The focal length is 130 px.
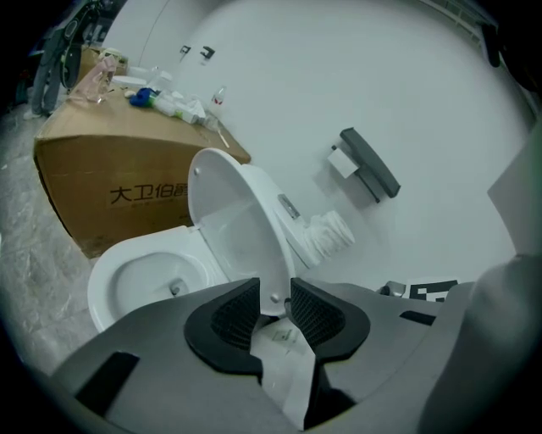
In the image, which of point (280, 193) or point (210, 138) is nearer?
point (280, 193)

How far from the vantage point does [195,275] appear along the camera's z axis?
414mm

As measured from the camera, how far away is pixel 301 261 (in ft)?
1.019

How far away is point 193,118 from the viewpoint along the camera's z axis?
1.436ft

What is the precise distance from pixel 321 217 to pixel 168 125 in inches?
23.82

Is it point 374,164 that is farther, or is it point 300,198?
point 300,198

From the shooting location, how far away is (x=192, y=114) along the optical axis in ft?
1.384

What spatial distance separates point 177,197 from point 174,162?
19.8cm

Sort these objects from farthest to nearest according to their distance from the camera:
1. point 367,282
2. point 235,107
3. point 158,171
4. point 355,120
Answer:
1. point 235,107
2. point 367,282
3. point 355,120
4. point 158,171

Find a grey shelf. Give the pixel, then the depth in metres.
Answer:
(367,161), 0.343 metres

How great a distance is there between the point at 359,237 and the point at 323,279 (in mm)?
275

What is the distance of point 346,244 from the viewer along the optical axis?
0.271m

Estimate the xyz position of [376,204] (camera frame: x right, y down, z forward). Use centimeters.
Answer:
(39.6, -4.6, 42.1)

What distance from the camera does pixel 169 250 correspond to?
1.124 ft

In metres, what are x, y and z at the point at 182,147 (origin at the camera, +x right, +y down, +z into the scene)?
(-0.305, -0.230, 0.338)

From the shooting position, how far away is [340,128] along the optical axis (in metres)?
0.421

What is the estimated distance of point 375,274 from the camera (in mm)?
456

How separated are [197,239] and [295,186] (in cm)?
45.4

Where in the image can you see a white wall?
(279,92)
